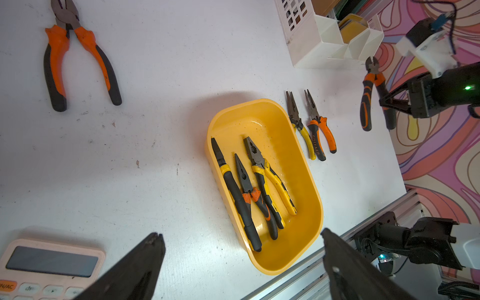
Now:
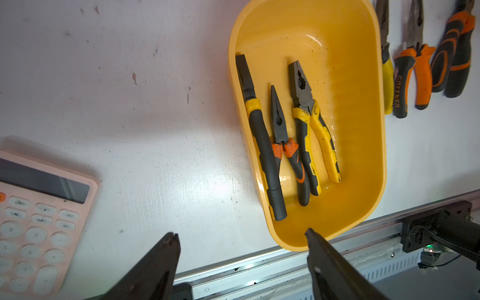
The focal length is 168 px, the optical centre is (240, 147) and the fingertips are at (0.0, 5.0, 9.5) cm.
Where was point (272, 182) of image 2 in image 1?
[247, 220]
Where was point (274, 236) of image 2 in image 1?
[257, 266]
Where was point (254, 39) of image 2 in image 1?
[220, 128]
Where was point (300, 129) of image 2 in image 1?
[259, 179]
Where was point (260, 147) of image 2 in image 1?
[234, 196]
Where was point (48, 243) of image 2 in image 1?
out of view
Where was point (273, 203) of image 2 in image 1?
[250, 236]
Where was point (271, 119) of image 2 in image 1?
[238, 176]
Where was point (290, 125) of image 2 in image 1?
[252, 178]
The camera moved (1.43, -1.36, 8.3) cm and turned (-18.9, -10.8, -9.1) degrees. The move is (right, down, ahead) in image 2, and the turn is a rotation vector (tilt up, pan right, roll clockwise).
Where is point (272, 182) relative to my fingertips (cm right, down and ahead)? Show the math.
Match in image 1: (247, 220)
Lens distortion: small, but non-square pixels can throw off triangulation
Depth ≈ 17.5 cm
Right of the camera ≈ 3.4 cm
Down from the camera ≈ 3.4 cm
From the fingertips = (right, down, depth) - fingertips = (3.4, 3.4, 17.5) - (0.0, 5.0, 9.5) = (3.4, -1.6, 8.0) cm
Between the fingers? no
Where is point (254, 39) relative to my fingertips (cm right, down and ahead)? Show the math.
Match in image 1: (220, 128)
Lens distortion: small, but non-square pixels can throw off triangulation
Depth ≈ 19.5 cm
Right of the camera ≈ 1.6 cm
Down from the camera ≈ -11.7 cm
From the fingertips = (right, down, depth) - fingertips = (1.6, -11.7, 19.5) - (0.0, 5.0, 9.5) = (1.6, -16.7, 10.0) cm
Between the fingers? no
